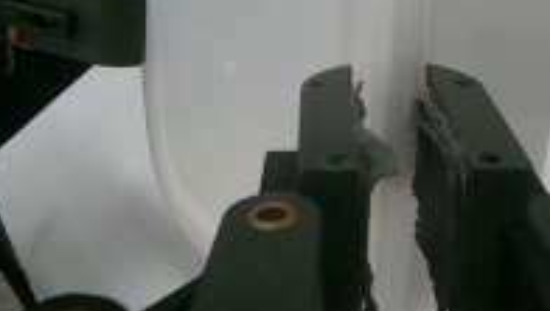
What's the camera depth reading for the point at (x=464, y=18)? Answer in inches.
Somewhere near 5.2 in.
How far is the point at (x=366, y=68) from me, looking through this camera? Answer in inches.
Roughly 4.3 in from the viewpoint.
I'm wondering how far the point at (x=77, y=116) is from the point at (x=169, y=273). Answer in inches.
Roughly 7.7 in.
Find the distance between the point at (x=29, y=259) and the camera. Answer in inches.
Its depth is about 16.2 in.
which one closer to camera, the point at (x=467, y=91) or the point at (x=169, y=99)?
The point at (x=467, y=91) is nearer.
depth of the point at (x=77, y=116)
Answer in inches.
Estimated at 19.0 in.
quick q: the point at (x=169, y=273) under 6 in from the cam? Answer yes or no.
No.
